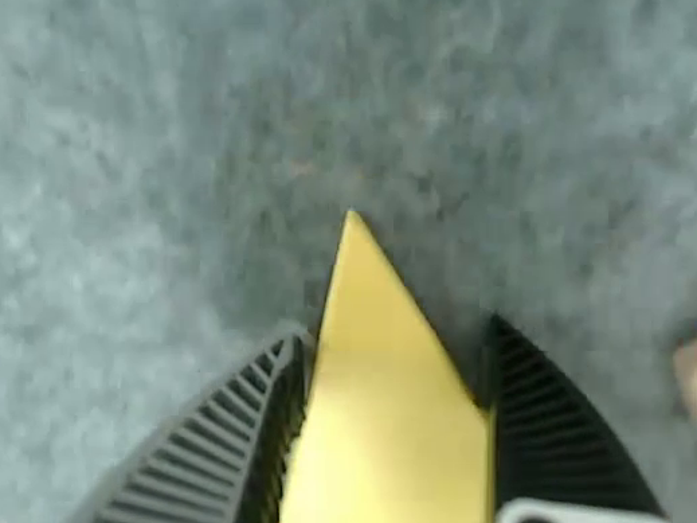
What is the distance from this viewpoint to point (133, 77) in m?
0.111

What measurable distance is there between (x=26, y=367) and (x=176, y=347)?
0.032m

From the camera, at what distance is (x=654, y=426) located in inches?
5.05

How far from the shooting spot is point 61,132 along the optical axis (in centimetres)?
11.5

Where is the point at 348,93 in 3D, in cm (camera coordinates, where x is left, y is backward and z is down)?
(0.0, -11.1, -3.0)

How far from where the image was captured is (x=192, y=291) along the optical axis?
0.122 metres

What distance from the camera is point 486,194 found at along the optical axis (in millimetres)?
115

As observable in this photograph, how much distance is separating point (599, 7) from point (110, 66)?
8.7cm

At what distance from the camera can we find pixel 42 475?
0.136 metres

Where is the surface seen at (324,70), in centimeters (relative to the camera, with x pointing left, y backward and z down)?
(0.4, -11.0, -3.4)

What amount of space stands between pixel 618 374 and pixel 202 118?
9.8 cm

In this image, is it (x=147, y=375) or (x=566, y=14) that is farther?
(x=147, y=375)

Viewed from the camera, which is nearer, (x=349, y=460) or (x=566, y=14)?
(x=566, y=14)

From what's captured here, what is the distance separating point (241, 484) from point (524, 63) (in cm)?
8.4

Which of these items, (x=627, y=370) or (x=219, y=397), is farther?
(x=627, y=370)

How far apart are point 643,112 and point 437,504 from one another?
0.297ft

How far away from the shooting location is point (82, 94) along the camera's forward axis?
0.369 ft

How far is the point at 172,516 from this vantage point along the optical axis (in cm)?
8.1

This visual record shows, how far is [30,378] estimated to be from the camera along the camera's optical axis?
12.9cm

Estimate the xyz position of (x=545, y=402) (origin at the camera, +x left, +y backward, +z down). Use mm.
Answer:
(-33, -101, 24)

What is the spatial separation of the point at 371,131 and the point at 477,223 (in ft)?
0.089
